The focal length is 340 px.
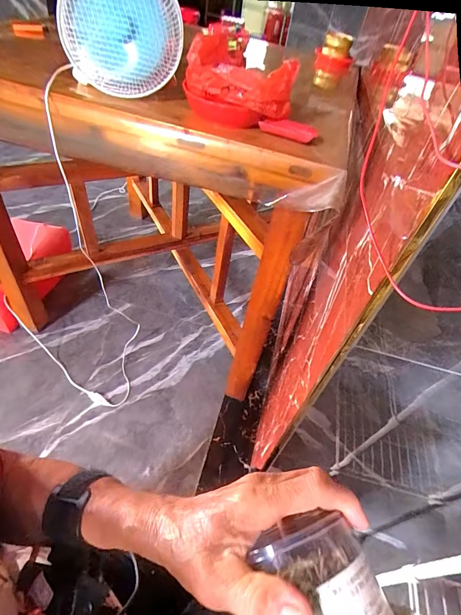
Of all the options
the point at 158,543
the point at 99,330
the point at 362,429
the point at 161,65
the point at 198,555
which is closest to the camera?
the point at 198,555

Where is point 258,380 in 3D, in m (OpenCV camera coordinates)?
(0.110, 0.291, 1.330)

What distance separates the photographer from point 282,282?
2.628 ft

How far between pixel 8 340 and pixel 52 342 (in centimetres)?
18.9

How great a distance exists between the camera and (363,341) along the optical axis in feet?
1.399

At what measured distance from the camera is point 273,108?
61.2 centimetres

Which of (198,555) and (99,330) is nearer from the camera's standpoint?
(198,555)

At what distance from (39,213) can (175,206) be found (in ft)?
4.545

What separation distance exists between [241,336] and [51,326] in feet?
3.021

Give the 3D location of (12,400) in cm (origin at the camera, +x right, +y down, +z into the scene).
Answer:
(-77.5, 33.1, 119.1)

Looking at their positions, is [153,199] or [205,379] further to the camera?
[153,199]

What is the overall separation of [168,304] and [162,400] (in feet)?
1.750

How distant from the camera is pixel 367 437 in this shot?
1.886ft

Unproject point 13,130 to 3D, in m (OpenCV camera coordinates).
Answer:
(-0.503, -0.409, 0.776)

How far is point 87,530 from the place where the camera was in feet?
0.825

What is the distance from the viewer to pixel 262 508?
0.199 meters

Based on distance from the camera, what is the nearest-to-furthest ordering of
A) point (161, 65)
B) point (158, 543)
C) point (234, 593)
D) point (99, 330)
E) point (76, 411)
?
point (234, 593)
point (158, 543)
point (161, 65)
point (76, 411)
point (99, 330)

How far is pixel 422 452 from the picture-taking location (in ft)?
1.849

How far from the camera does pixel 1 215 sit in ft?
3.723

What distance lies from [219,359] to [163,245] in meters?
0.513

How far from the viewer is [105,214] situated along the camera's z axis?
1.979 m

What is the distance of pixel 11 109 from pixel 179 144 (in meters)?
0.466
